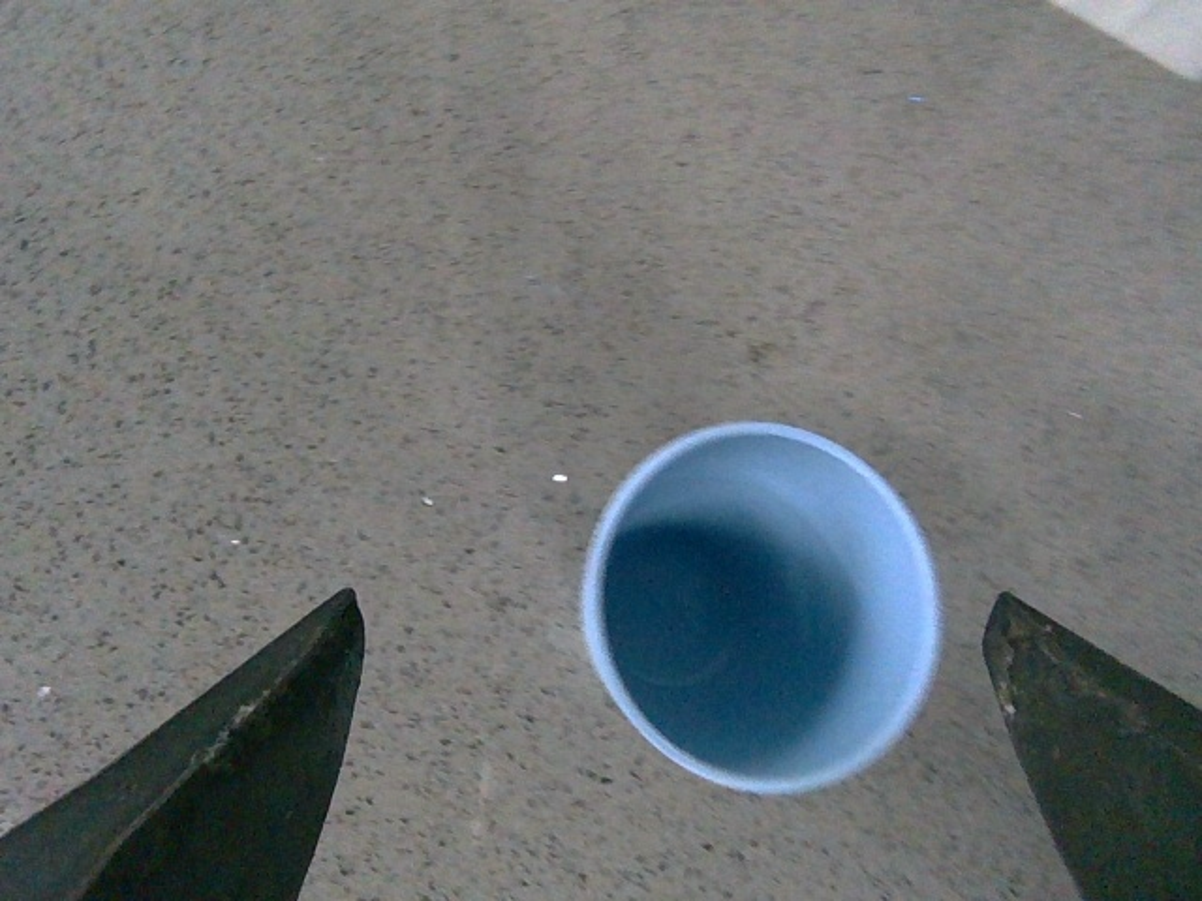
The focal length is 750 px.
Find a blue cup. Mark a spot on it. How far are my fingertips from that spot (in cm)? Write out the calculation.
Where the fingertips would meet: at (666, 619), depth: about 10.2 cm
Blue cup: at (808, 601), depth: about 21.3 cm
Forward = object depth - fingertip depth = 21.3 - 10.2 = 11.1 cm
Right of the fingertips: about 5.0 cm
Down from the fingertips: about 1.8 cm
Straight-line distance = sqrt(forward^2 + right^2 + down^2) = sqrt(11.1^2 + 5.0^2 + 1.8^2) = 12.3 cm
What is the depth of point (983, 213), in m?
0.321
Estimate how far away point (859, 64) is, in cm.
33.6
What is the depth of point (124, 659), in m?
0.232
